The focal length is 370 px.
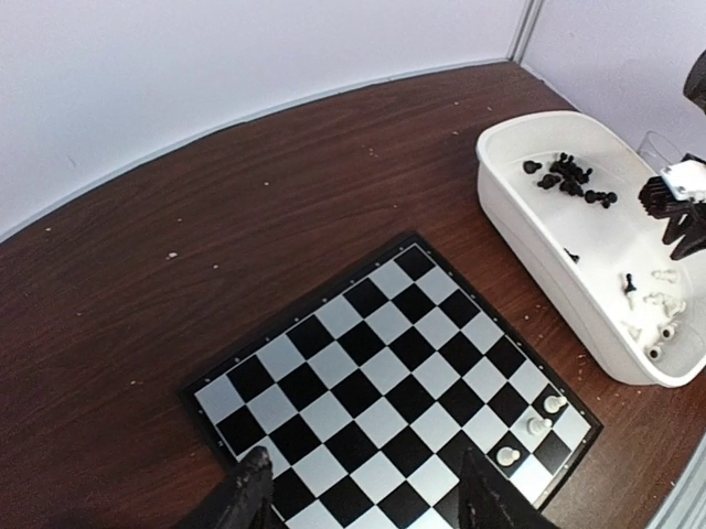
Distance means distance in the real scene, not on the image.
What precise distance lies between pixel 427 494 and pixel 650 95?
742 mm

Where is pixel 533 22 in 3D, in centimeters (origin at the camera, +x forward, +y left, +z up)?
(62.0, -36.9, 54.9)

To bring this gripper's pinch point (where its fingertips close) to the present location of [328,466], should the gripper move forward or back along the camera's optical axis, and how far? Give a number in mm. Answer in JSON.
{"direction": "forward", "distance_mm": 169}

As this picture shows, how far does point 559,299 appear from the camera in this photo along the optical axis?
13.50 inches

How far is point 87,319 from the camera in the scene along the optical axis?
12.50 inches

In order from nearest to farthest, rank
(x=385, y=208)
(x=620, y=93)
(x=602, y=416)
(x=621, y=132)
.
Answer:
1. (x=602, y=416)
2. (x=385, y=208)
3. (x=620, y=93)
4. (x=621, y=132)

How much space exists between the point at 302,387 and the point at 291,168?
0.270 m

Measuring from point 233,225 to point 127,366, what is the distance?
0.187 metres

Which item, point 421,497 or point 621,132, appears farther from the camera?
point 621,132

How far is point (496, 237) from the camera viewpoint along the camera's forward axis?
410 mm

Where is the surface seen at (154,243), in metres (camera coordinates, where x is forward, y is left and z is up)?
(0.371, 0.233, 0.036)

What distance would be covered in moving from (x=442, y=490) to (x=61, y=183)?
1.940 ft

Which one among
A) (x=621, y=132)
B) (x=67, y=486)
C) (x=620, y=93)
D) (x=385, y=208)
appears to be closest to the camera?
(x=67, y=486)

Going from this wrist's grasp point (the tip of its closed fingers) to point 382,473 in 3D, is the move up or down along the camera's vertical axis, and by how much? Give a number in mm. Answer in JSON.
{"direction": "down", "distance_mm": 102}

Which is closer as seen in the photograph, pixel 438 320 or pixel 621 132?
pixel 438 320

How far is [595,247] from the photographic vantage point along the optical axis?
0.414 metres

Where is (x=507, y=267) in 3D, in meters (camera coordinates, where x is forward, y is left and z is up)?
(0.389, -0.160, 0.009)

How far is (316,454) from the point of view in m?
0.266

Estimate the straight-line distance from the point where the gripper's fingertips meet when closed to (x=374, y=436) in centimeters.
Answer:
19.9

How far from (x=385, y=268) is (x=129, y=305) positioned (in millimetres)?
266

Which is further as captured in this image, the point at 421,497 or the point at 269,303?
the point at 269,303

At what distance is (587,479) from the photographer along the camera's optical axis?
275 mm

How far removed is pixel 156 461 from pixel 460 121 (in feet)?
1.887

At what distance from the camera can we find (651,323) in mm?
364

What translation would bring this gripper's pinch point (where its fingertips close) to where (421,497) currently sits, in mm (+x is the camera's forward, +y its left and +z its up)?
(161, -45, -121)

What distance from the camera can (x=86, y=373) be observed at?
290 mm

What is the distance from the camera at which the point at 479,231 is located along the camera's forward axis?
411 millimetres
